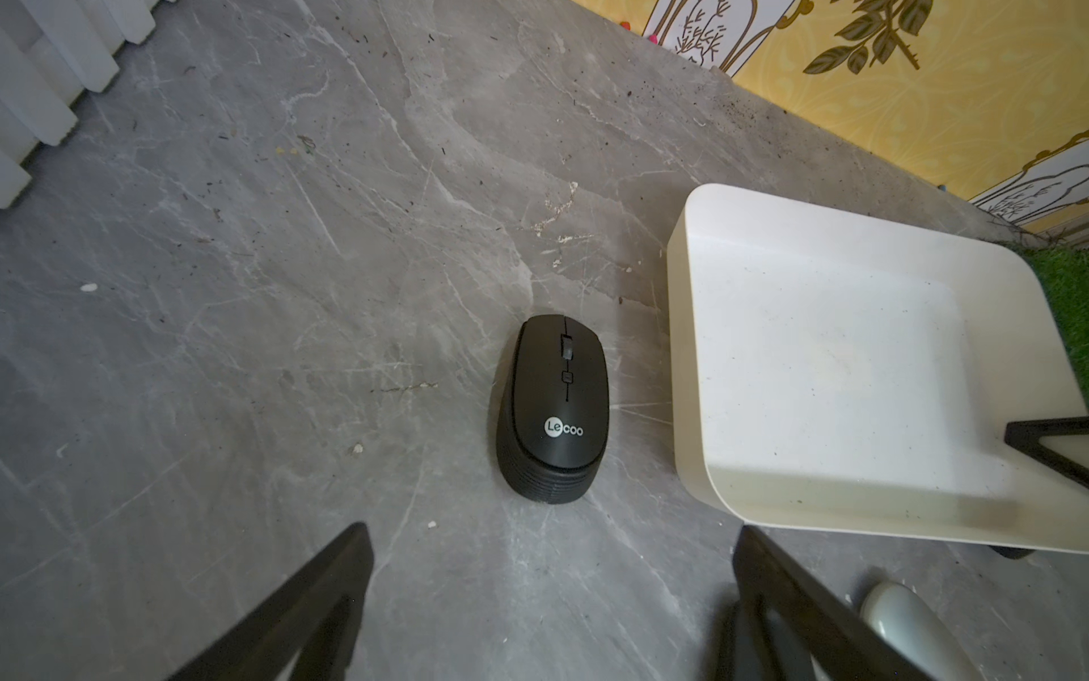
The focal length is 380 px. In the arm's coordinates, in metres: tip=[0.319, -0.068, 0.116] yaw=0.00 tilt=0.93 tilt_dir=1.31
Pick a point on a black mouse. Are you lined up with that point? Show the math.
Black mouse: at (553, 410)
Spot straight below the gripper: (475, 529)
Gap right in the picture ≈ 0.031 m
Gap up in the picture ≈ 0.052 m
Picture right, in the arm's axes = (cos(yaw), sin(yaw)) = (cos(0.00), sin(0.00)) = (1.000, 0.000)
Picture up, in the arm's axes = (-sin(yaw), cos(yaw)) = (0.000, 1.000)
Move = gap right * picture right + gap up * picture up = 0.031 * (1.000, 0.000) + 0.052 * (0.000, 1.000) = (0.031, 0.052) m
Goal = tip + move = (0.319, -0.068) + (0.031, 0.052) = (0.350, -0.016) m
Length of the move = sqrt(0.031^2 + 0.052^2) = 0.061 m
Lined up (within 0.02 m)? 0.061 >= 0.02, so no
